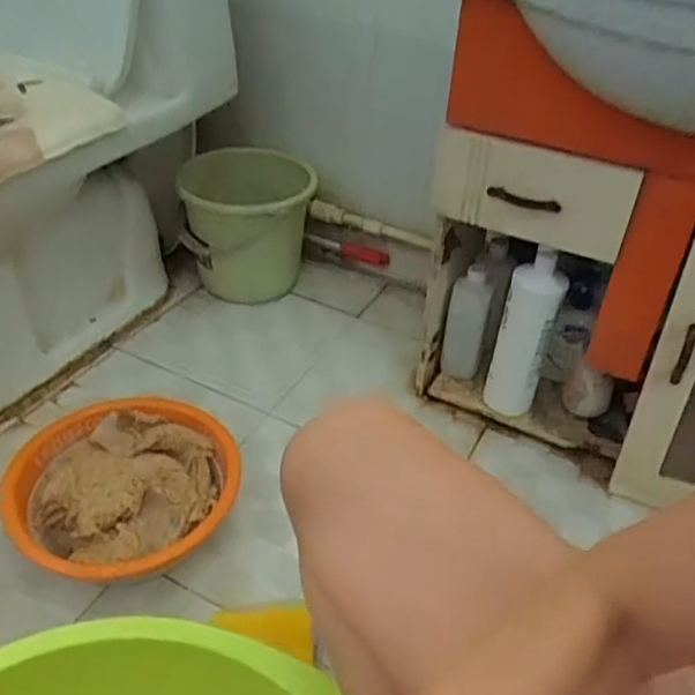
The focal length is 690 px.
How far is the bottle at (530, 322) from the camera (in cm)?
99.1
